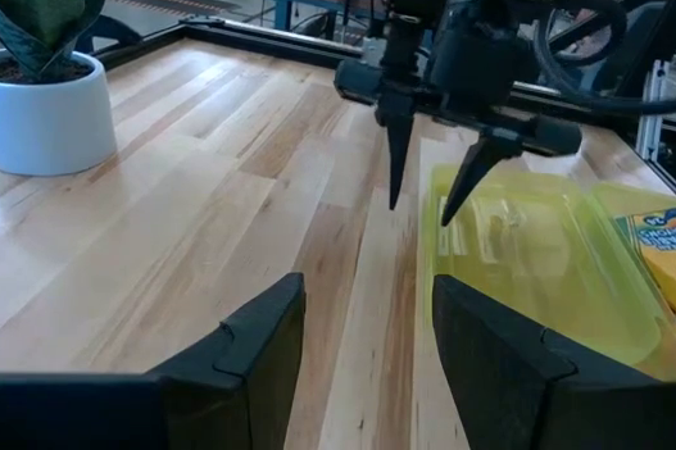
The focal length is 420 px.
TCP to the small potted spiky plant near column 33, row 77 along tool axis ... 233 millimeters
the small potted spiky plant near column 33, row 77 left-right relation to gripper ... left
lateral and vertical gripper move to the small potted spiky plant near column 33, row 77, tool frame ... 242 millimeters to the left, 53 millimeters up
